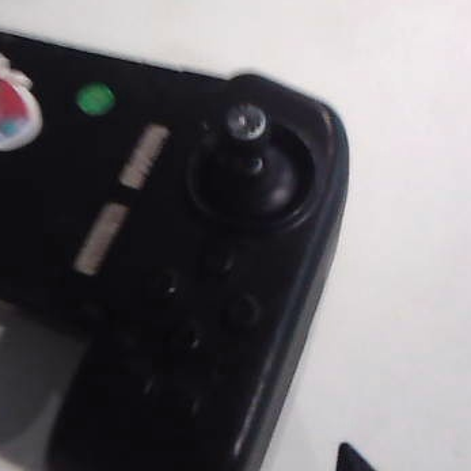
If the image centre were the origin and the x-axis pointed left, would the green light at (95,99)'s x value be negative or positive?
1) negative
2) positive
2)
Which way should the camera turn, left or right, for the green light at (95,99) to leave the frame before whatever is at the centre of the current view does?
1) right
2) left
1)
